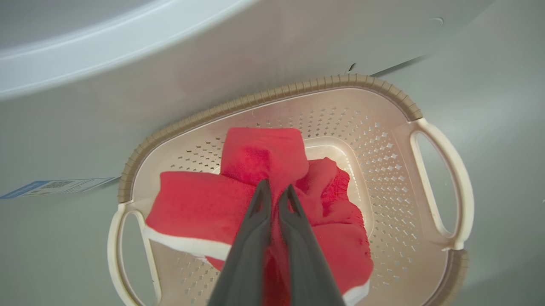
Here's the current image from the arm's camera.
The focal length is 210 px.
Q1. distance from camera to pixel x=483, y=213? Measure in centimeters.
A1. About 34.0 cm.

Q2. Give me the depth of pixel x=149, y=176. Measure in centimeters.
A2. About 21.0 cm.

Q3. Pixel x=502, y=185 and pixel x=150, y=182: which one is nearer to the camera?
A3. Pixel x=150, y=182.

Q4. How far is pixel x=149, y=176 from pixel x=460, y=136? Measure in centimeters.
A4. About 47.0 cm.

